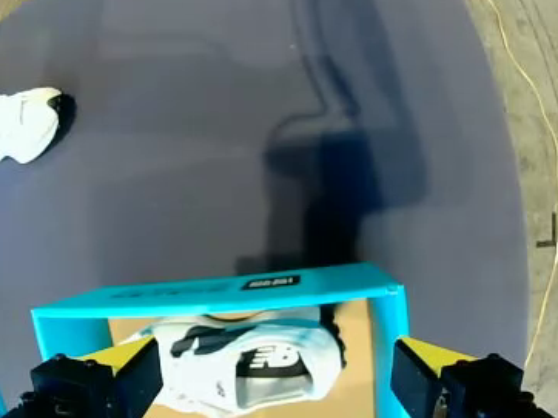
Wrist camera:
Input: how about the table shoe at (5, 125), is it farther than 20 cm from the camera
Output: Yes.
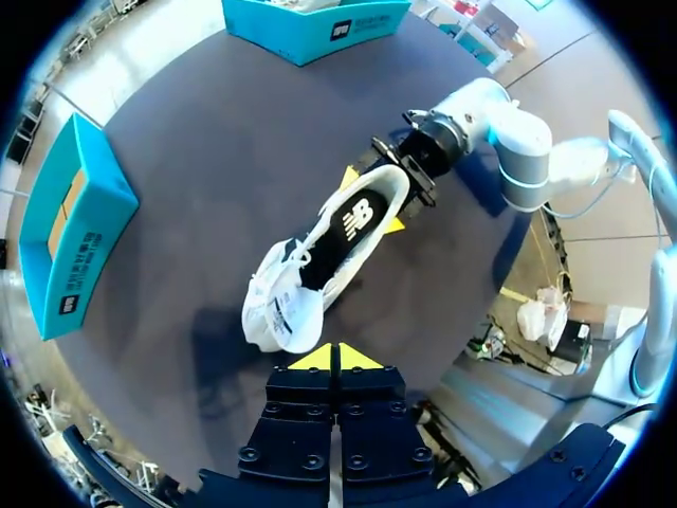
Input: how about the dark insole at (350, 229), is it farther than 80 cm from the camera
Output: No.
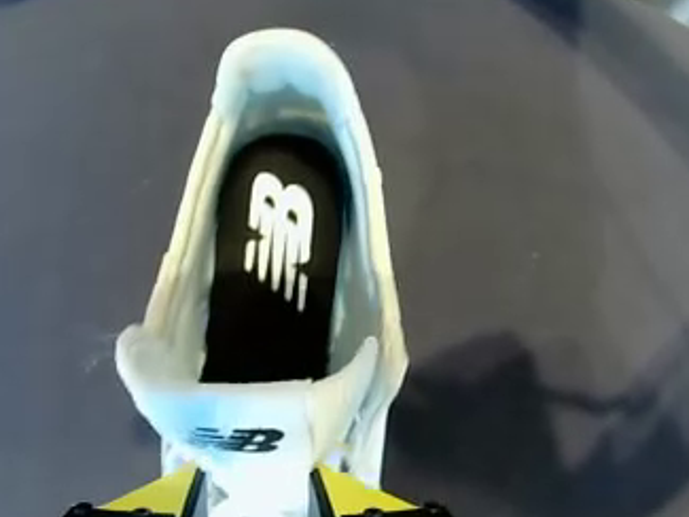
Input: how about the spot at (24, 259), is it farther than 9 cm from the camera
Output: Yes.
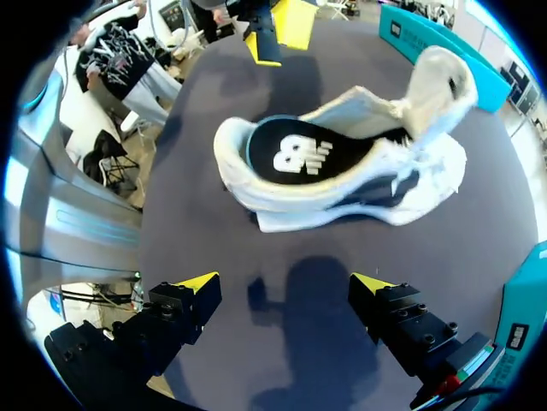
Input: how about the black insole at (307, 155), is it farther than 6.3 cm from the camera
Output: Yes.
